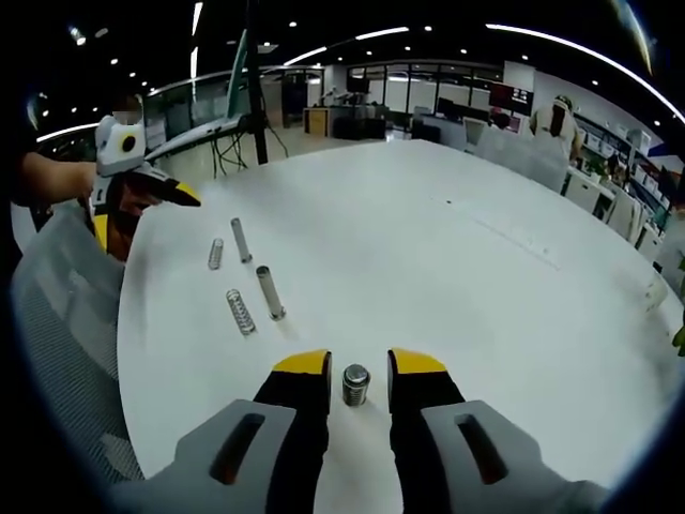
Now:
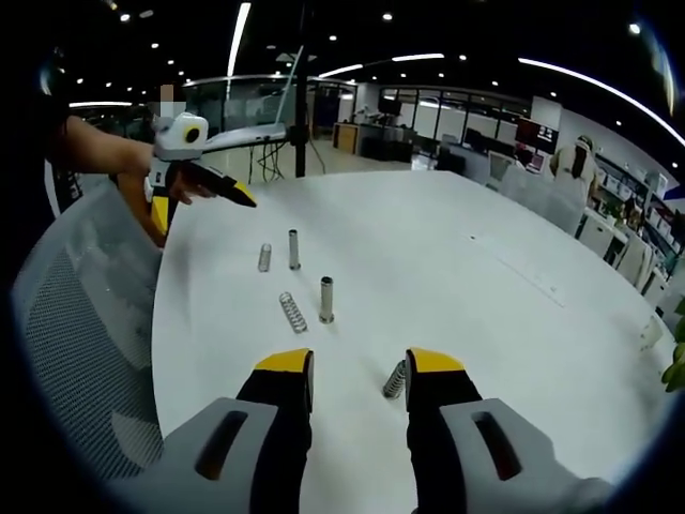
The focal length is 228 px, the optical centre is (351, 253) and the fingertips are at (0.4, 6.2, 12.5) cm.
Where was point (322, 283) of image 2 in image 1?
[258, 274]
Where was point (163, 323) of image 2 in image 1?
[126, 338]
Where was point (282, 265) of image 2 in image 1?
[233, 259]
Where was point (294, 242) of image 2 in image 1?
[240, 233]
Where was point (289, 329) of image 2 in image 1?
[237, 330]
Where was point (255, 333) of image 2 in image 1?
[208, 338]
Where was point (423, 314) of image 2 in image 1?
[395, 295]
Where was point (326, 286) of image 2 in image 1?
[263, 277]
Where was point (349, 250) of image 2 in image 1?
[315, 232]
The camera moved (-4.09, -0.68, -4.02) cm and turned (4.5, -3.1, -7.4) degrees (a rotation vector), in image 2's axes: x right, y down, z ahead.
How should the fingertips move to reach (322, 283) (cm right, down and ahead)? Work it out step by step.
Same point in image 1: (258, 274)
Lens distortion: too large to triangulate
Estimated depth ≈ 21.3 cm
Right of the camera = (x - centre x) * depth / focal length = (322 - 351) * 21.3 / 228 = -2.7 cm
Down from the camera = (y - centre y) * depth / focal length = (283 - 253) * 21.3 / 228 = 2.8 cm
Offset = (right, down, depth) - fingertips = (-2.7, 2.8, 21.3) - (0.4, 6.2, 12.5) = (-3.1, -3.4, 8.8) cm
Between the fingers? no
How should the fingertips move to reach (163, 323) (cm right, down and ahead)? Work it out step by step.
Same point in image 1: (126, 338)
Lens distortion: too large to triangulate
Estimated depth ≈ 19.6 cm
Right of the camera ≈ -22.9 cm
Down from the camera ≈ 8.6 cm
Offset = (right, down, depth) - fingertips = (-22.9, 8.6, 19.6) - (0.4, 6.2, 12.5) = (-23.3, 2.4, 7.1) cm
Between the fingers? no
